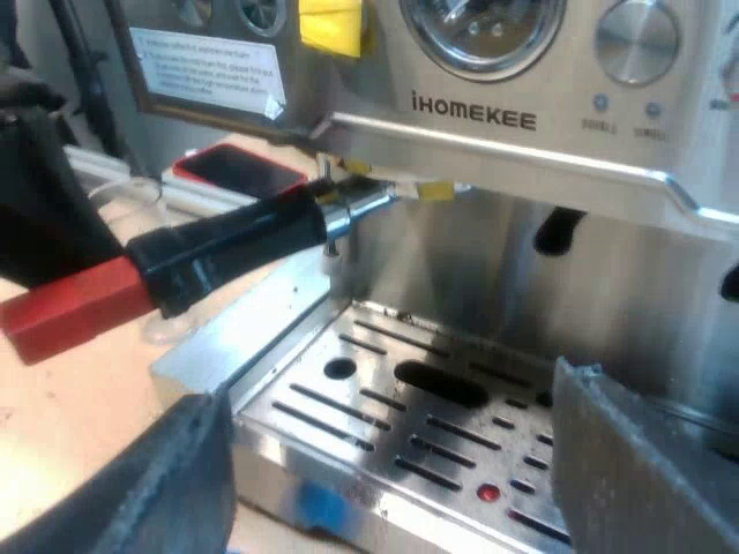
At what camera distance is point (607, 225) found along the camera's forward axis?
335 millimetres

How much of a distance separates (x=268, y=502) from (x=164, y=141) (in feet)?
1.64

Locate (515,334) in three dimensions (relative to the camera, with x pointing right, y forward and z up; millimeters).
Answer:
(76, 398, -25)

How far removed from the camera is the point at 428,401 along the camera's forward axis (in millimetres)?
378

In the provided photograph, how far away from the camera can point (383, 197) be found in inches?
12.43

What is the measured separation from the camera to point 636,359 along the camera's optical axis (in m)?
0.36

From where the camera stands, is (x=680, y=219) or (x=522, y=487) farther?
(x=522, y=487)

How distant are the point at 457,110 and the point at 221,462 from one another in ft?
0.45

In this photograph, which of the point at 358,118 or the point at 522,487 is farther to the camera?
the point at 522,487

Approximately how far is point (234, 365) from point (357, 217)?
6.06 inches

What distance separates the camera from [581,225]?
34.2cm

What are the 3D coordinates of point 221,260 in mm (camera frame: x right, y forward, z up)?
(-62, 277, 11)

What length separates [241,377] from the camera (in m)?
0.41

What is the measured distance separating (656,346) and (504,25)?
22.1 centimetres

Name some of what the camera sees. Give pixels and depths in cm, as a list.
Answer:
- knob (635, 40): 17.1 cm
- handle (231, 248): 27.9 cm
- dark spout (554, 231): 26.7 cm
- espresso machine (485, 127): 20.5 cm
- yellow note (329, 23): 20.9 cm
- pressure gauge (479, 29): 19.1 cm

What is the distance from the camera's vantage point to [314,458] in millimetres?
353

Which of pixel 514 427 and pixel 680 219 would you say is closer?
pixel 680 219

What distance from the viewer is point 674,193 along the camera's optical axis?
0.600 feet
